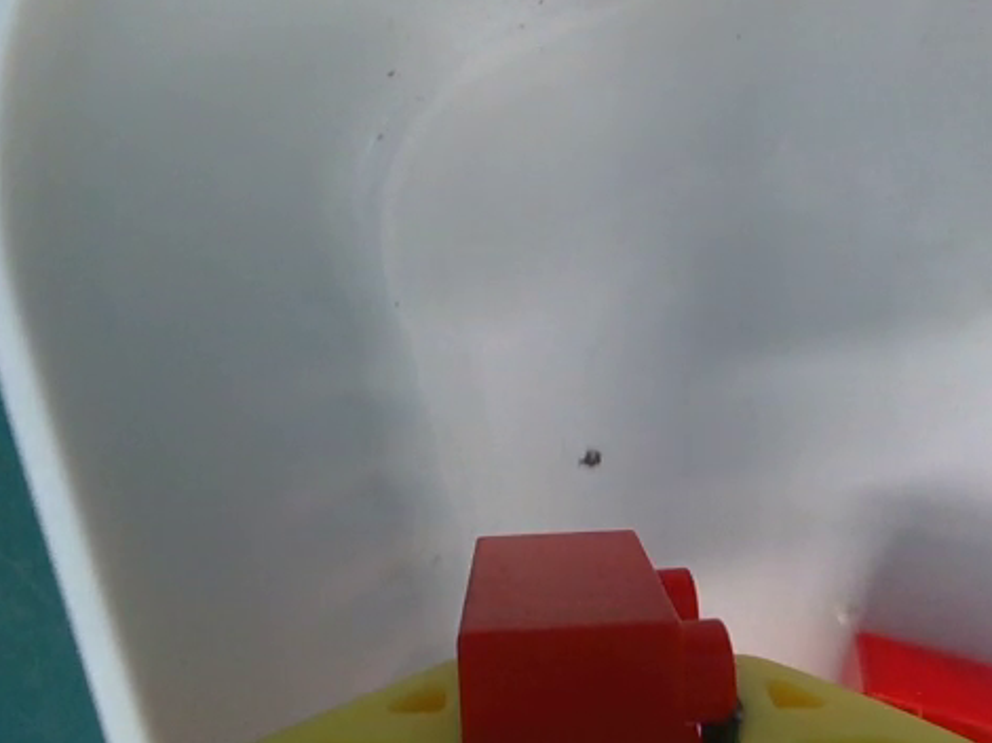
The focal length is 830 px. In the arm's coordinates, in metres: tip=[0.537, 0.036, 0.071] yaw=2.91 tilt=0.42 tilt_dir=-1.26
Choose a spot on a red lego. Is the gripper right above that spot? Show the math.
Red lego: at (573, 693)
Where the gripper would land: (604, 703)
Error right in the picture ≈ 0.002 m
Error up in the picture ≈ 0.012 m
Picture right, in the arm's axes = (cos(yaw), sin(yaw)) = (cos(2.91), sin(2.91)) = (-0.973, 0.230)
Picture up, in the arm's axes = (-sin(yaw), cos(yaw)) = (-0.230, -0.973)
Move = error right × picture right + error up × picture up = 0.002 × (-0.973, 0.230) + 0.012 × (-0.230, -0.973) = (-0.005, -0.011) m
Goal = tip + move = (0.537, 0.036) + (-0.005, -0.011) = (0.532, 0.025) m
Length of the move = √((-0.005)² + (-0.011)²) = 0.012 m
Lined up (within 0.02 m)? 0.012 < 0.02, so yes
